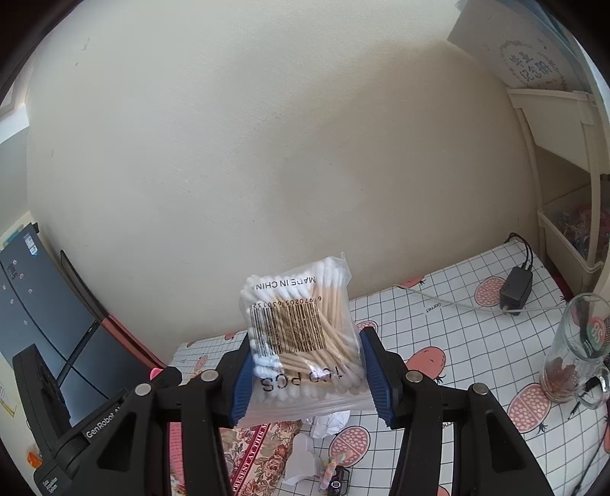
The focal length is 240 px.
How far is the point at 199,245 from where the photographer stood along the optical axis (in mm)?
618

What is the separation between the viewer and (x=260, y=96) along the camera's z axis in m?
0.353

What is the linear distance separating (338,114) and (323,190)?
0.515 feet

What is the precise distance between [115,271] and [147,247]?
43.4cm

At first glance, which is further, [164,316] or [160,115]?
[164,316]

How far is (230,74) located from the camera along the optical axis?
0.327 metres

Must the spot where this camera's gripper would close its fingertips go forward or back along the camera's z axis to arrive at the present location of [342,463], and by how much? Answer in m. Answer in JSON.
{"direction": "forward", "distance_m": 0.118}

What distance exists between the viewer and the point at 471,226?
41.0 cm

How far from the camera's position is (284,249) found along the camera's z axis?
560 mm

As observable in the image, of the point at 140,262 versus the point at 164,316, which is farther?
the point at 164,316

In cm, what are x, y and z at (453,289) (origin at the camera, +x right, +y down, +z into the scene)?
(26.5, 3.6, 37.1)

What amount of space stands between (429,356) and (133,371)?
1828mm

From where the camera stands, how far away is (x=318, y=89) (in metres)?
0.329

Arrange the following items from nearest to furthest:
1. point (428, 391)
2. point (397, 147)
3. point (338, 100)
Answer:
point (428, 391), point (338, 100), point (397, 147)

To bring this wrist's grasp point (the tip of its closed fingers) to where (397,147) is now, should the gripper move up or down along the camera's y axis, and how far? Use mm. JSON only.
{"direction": "up", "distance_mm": 259}

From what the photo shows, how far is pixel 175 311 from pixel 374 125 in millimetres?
980

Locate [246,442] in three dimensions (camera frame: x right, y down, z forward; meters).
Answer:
(-0.087, 0.242, 0.254)

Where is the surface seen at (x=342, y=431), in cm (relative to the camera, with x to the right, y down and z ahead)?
(5.1, 24.6, 29.3)

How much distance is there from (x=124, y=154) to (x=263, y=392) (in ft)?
2.530

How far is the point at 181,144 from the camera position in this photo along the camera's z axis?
44.0 cm

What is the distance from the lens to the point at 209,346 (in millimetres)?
755

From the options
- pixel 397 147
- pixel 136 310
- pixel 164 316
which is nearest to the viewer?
pixel 397 147

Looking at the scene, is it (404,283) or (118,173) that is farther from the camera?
(118,173)

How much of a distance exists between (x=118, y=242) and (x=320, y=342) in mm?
1014

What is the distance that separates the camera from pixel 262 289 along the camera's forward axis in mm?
111

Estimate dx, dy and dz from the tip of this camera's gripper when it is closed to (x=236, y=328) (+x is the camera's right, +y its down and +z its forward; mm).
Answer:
(-273, 184, 697)

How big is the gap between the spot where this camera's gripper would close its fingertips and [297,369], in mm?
34
